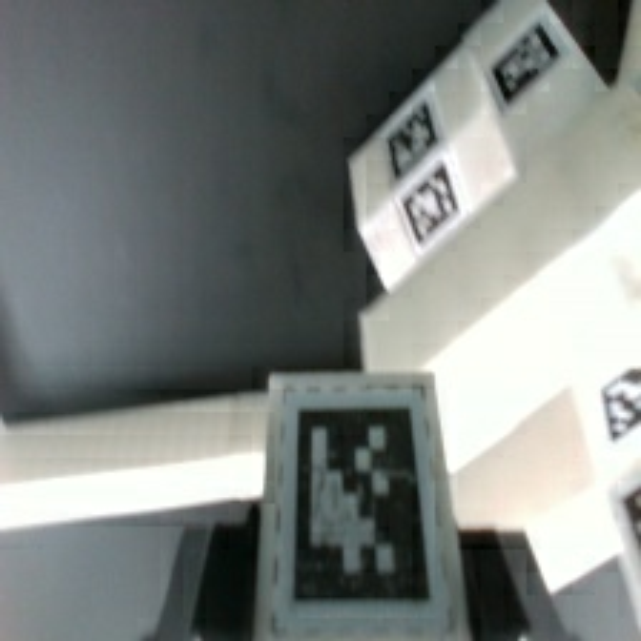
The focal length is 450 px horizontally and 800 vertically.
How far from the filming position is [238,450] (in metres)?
0.27

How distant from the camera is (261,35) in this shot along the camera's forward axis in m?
0.21

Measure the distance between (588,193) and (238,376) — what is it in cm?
20.5

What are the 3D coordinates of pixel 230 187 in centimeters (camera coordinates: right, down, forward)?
(-4.9, -3.7, 23.4)

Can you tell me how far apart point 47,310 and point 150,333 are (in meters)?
0.06

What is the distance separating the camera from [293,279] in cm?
25.7

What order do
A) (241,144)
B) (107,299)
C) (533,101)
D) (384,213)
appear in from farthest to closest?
(107,299)
(241,144)
(384,213)
(533,101)

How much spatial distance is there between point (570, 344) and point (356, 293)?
0.14 m

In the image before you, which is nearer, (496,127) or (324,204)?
(496,127)

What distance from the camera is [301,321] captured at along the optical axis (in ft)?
0.88

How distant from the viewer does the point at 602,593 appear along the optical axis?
14.87 inches

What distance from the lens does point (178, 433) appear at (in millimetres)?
278

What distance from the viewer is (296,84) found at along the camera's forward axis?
0.705ft

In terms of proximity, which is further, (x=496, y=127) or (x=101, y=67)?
(x=101, y=67)

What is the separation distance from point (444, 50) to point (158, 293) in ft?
0.56

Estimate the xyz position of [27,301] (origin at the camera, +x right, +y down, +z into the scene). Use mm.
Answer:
(-169, -4, 257)

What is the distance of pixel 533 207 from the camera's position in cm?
13.8

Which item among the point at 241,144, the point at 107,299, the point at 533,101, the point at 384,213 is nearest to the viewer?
the point at 533,101

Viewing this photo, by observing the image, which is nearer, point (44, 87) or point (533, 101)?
point (533, 101)

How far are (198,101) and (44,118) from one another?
0.07 meters

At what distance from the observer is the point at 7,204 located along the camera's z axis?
234 mm

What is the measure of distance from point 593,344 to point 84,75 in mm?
218

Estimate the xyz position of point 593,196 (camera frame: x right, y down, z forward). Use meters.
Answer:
(0.075, -0.019, 0.127)
